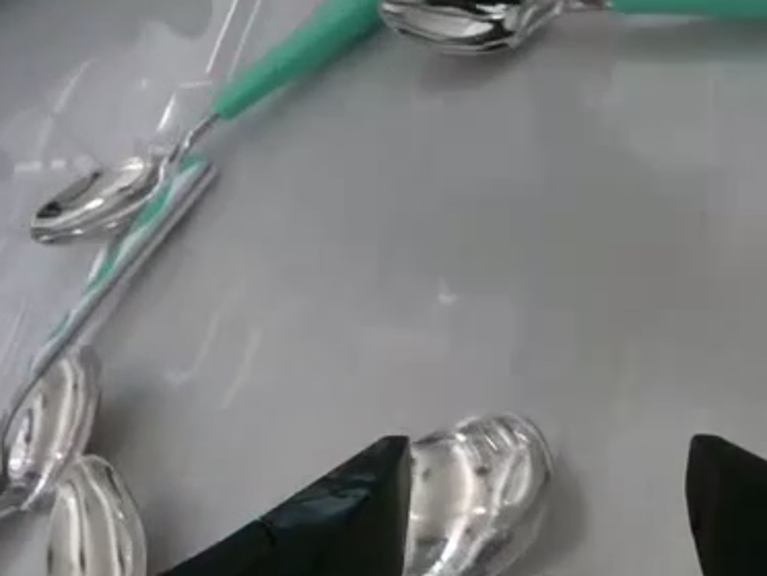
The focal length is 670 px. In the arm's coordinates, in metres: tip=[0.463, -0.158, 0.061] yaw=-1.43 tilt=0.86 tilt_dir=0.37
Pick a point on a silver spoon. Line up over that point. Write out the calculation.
Silver spoon: at (483, 465)
Going straight down, the gripper lands at: (589, 545)
Error right in the picture ≈ -0.019 m
Error up in the picture ≈ 0.014 m
Picture right, in the arm's axes = (cos(yaw), sin(yaw)) = (cos(-1.43), sin(-1.43)) = (0.140, -0.990)
Picture up, in the arm's axes = (-sin(yaw), cos(yaw)) = (0.990, 0.140)
Move = error right × picture right + error up × picture up = -0.019 × (0.140, -0.990) + 0.014 × (0.990, 0.140) = (0.011, 0.021) m
Target = tip + move = (0.463, -0.158) + (0.011, 0.021) = (0.474, -0.137) m
Length of the move = √(0.011² + 0.021²) = 0.024 m
Lined up to begin with (within 0.02 m)? 0.024 ≥ 0.02, so no
